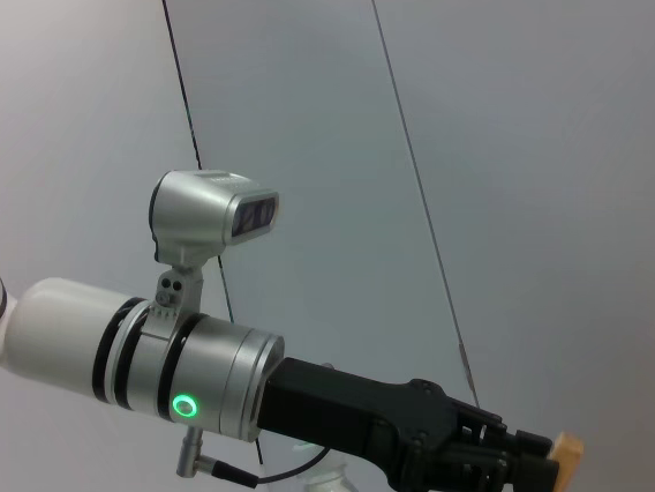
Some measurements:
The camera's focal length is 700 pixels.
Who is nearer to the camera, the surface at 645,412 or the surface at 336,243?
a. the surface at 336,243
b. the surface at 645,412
b.

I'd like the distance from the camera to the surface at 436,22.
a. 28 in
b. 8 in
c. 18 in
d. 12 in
a.

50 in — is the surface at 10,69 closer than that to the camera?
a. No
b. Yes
b.

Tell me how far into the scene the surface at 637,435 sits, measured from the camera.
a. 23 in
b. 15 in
a.

